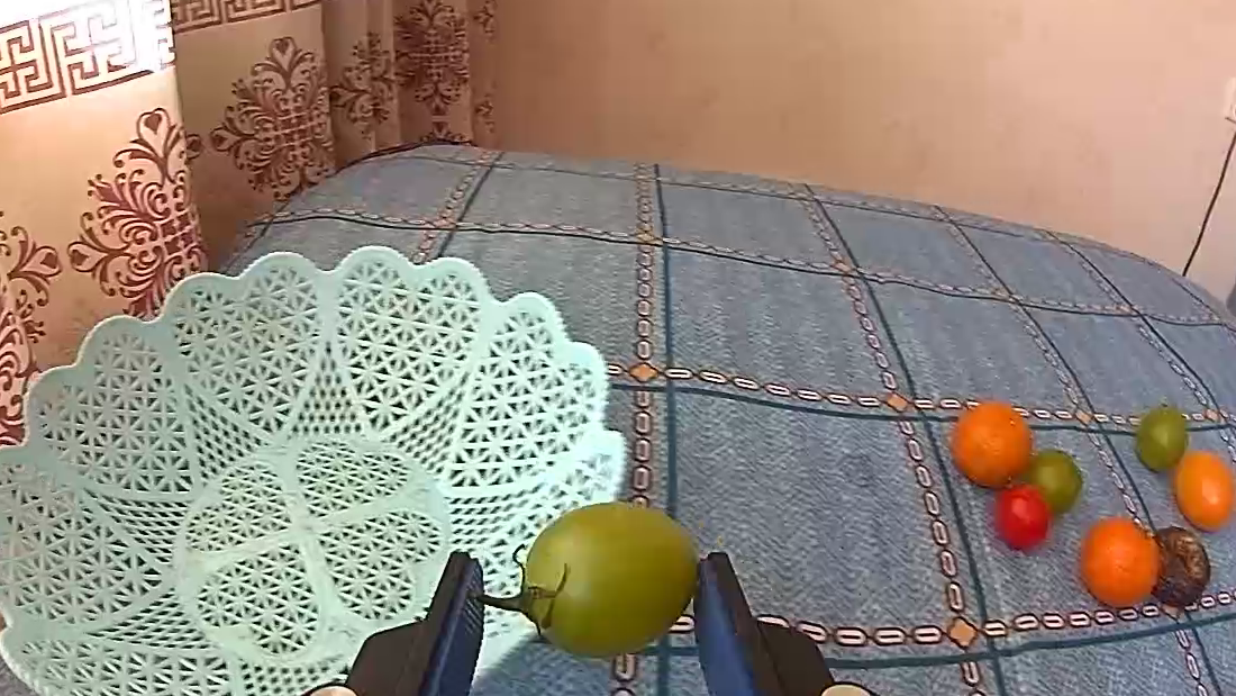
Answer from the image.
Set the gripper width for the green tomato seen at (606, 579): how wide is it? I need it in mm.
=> roughly 27 millimeters
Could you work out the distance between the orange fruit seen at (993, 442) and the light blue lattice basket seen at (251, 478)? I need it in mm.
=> roughly 307 millimeters
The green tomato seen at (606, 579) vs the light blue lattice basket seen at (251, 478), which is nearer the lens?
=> the green tomato
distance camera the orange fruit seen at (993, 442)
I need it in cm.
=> roughly 26.2 centimeters
